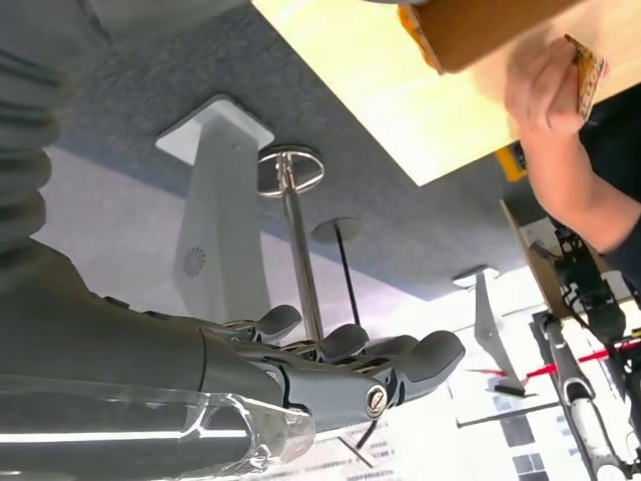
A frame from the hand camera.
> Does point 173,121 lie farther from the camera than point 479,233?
No.
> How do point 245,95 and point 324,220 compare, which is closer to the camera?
Point 245,95.
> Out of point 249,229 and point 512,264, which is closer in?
Point 249,229.
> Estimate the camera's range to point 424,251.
3.00 m.
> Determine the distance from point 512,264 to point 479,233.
0.92 m.
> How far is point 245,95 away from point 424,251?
1.91 m.
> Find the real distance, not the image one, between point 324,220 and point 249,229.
0.97 m.
